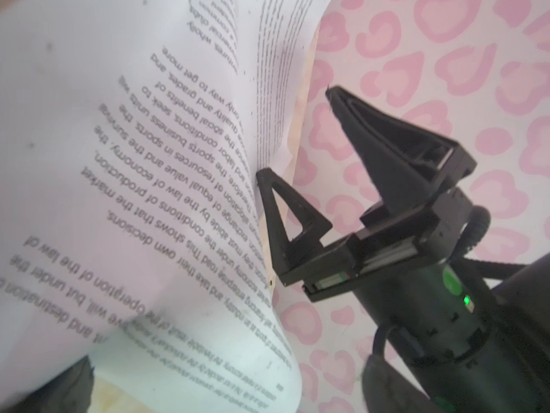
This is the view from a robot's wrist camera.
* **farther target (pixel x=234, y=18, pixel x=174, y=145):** pixel x=234, y=18
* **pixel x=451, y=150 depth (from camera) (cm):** 17.4
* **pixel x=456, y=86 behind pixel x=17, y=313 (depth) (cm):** 37.0
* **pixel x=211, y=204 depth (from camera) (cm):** 11.6
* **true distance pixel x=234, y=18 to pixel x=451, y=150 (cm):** 13.3
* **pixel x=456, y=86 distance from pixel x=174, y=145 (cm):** 44.4
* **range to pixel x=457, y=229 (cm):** 16.3
